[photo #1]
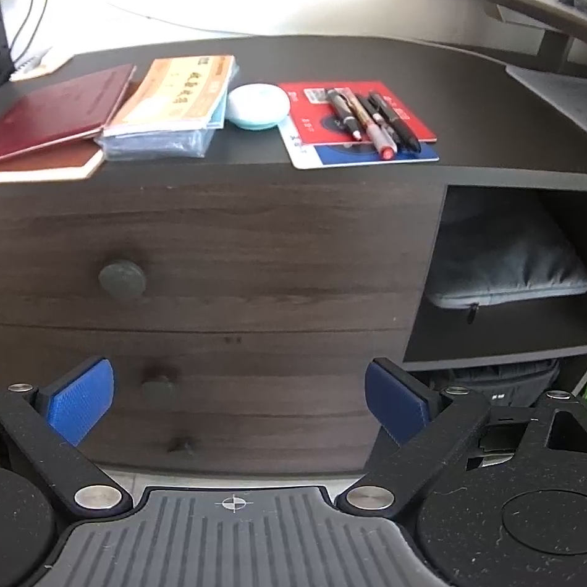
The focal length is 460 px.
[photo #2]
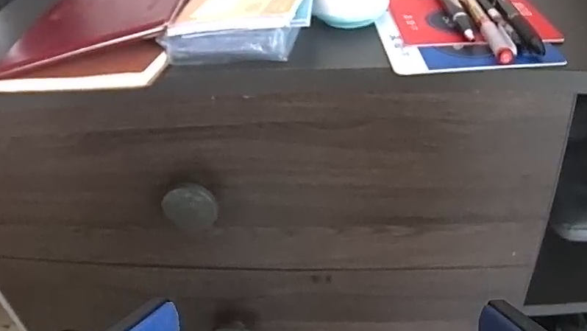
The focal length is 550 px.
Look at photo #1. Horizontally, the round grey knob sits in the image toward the left.
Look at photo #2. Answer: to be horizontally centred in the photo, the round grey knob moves right.
